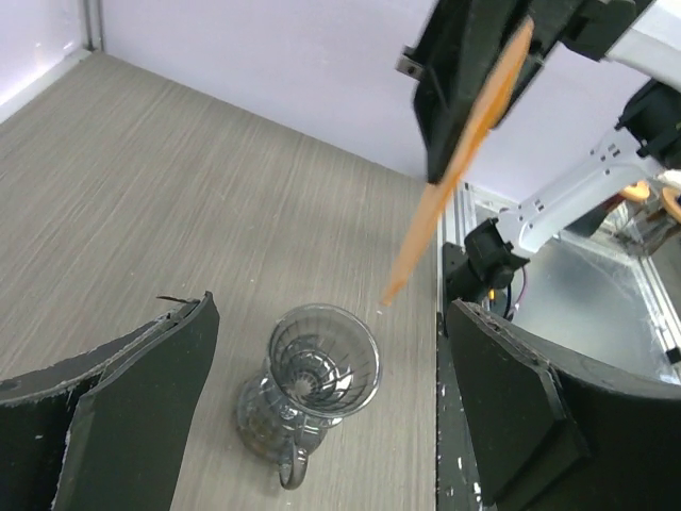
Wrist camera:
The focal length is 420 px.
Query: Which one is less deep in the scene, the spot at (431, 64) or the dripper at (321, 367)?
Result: The spot at (431, 64)
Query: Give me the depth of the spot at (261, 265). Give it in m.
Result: Approximately 0.606 m
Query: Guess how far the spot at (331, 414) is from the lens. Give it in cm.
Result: Approximately 33.5 cm
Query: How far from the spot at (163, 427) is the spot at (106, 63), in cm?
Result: Approximately 84.8 cm
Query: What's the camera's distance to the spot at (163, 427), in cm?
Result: Approximately 10.6 cm
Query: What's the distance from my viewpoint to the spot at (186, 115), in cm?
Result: Approximately 74.3 cm
